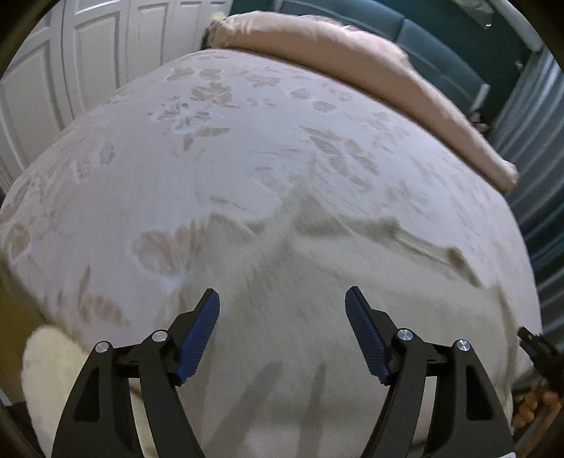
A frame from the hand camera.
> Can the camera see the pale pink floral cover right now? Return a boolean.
True
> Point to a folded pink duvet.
(x=370, y=70)
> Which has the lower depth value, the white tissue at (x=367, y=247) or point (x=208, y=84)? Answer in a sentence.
I'd need a view that shows the white tissue, and this one doesn't.
